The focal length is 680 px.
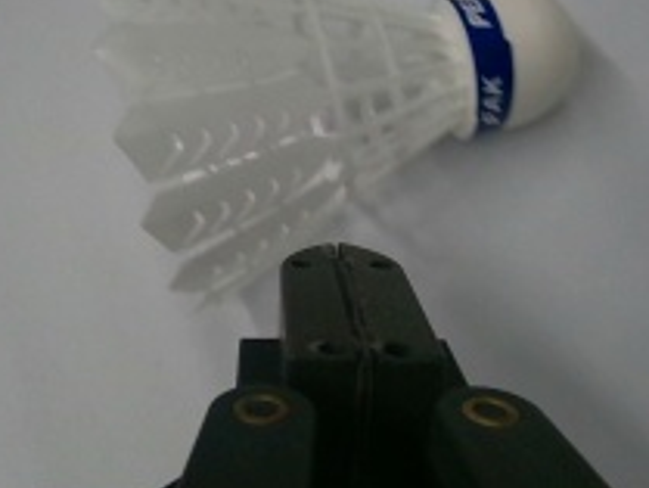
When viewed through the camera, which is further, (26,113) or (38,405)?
(26,113)

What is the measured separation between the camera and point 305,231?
13.0cm

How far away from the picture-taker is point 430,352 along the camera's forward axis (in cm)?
7.7

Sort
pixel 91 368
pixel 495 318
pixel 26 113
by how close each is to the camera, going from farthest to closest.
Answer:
pixel 26 113 > pixel 91 368 > pixel 495 318

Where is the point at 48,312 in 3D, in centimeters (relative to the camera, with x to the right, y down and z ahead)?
(-6.5, 1.6, 15.3)

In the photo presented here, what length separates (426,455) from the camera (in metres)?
0.071

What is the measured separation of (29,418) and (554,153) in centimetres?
12.3

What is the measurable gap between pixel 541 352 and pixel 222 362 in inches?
2.38

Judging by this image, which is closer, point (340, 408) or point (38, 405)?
point (340, 408)

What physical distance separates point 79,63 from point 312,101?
7.9 centimetres

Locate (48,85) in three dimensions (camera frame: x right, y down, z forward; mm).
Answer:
(-75, -43, 177)

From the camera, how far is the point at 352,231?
12.4cm

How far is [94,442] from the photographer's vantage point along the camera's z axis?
138mm

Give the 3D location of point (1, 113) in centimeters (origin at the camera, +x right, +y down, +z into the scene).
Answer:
(-8.9, -3.6, 17.9)

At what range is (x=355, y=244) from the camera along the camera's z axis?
124 millimetres

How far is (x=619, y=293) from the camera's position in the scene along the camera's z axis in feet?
0.388

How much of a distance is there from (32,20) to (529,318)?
156 mm

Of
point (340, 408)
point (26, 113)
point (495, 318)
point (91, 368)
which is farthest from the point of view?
point (26, 113)

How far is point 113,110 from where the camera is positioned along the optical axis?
166 mm

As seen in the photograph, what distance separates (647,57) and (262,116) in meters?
0.073

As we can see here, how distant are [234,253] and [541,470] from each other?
0.083 metres

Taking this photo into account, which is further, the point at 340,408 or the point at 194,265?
the point at 194,265

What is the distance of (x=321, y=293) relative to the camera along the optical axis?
0.295ft
